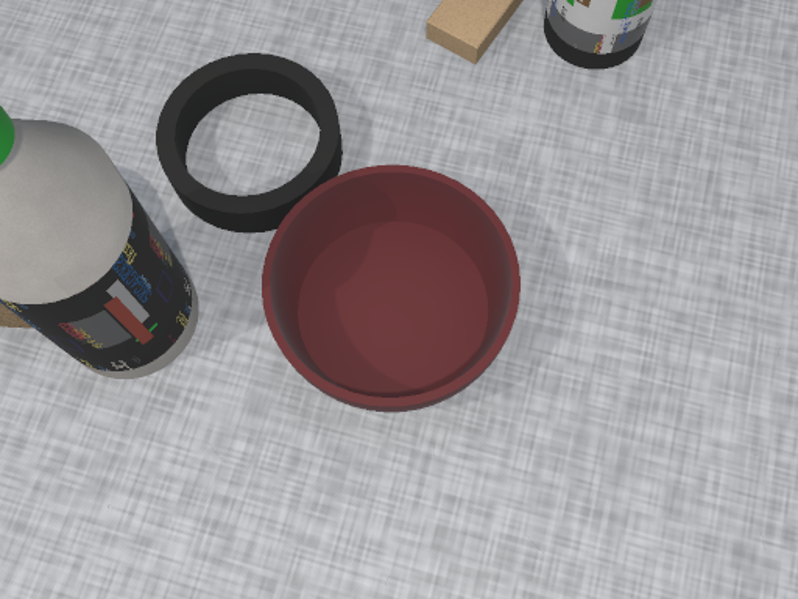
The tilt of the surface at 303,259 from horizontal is 71°.
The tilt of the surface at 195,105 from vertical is 1°.
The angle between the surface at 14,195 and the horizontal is 60°.
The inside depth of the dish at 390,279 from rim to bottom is 1.5 in.
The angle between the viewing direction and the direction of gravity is 20°.
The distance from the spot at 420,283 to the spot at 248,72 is 5.9 in.
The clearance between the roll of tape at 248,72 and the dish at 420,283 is 0.4 in.
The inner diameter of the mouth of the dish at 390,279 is 4.4 in.
